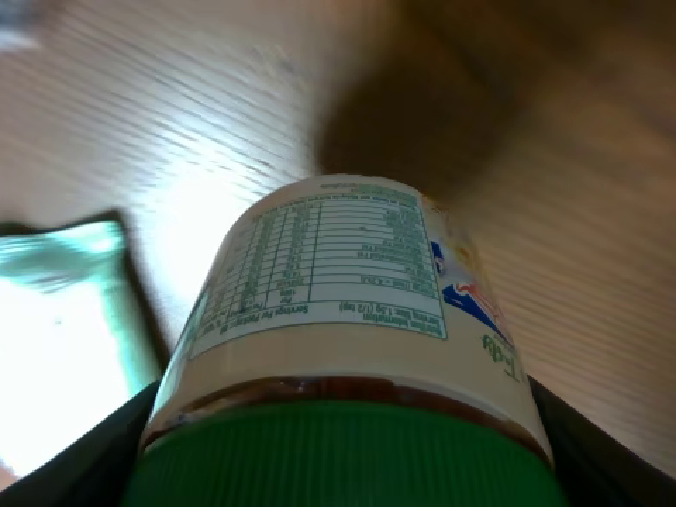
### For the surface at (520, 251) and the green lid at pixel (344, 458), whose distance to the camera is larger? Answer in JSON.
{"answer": "surface at (520, 251)"}

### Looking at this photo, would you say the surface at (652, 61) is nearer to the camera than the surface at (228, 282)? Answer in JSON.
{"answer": false}

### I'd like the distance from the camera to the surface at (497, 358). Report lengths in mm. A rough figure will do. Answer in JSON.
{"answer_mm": 70}

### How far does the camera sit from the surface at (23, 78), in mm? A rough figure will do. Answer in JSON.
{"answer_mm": 141}

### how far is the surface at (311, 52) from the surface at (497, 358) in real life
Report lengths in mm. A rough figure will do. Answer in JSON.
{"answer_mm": 104}

